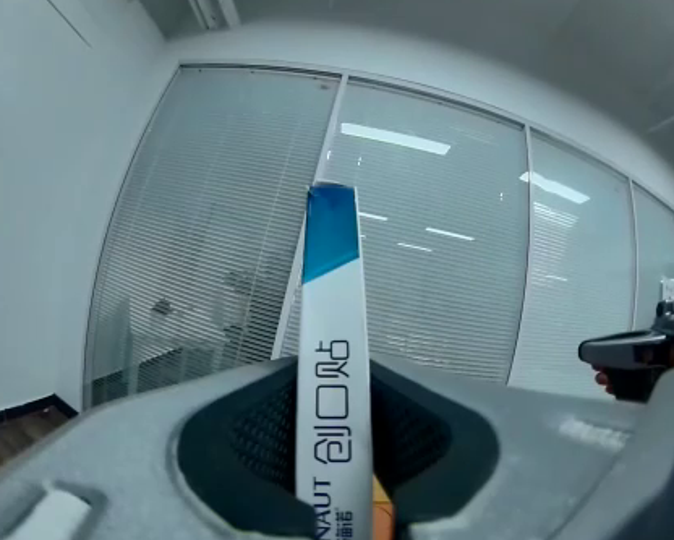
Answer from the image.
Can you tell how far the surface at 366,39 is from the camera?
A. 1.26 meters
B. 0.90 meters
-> A.
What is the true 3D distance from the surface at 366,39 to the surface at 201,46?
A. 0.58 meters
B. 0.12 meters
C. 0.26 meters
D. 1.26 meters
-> D.
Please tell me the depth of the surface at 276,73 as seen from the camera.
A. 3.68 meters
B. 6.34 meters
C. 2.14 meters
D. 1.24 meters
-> D.
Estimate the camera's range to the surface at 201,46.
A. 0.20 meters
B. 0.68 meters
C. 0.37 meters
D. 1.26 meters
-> D.
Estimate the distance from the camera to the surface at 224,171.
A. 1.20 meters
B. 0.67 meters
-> A.
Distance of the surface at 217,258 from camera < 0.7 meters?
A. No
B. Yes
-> A.
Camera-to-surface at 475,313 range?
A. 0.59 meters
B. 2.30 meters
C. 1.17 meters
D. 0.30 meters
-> C.
